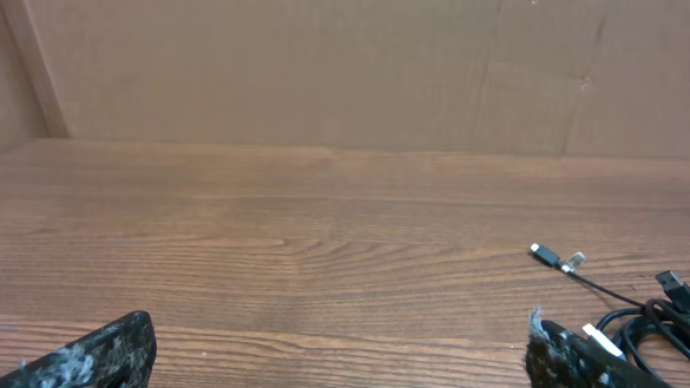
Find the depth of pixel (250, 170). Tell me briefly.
54.7 cm, roughly.
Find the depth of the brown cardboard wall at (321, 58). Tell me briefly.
56.5 cm, roughly.
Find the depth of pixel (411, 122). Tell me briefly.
60.2 cm, roughly.
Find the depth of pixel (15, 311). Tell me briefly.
31.5 cm, roughly.
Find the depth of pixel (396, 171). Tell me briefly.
54.7 cm, roughly.
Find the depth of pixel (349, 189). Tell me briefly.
50.0 cm, roughly.
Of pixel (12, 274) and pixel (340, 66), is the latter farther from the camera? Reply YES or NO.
YES.
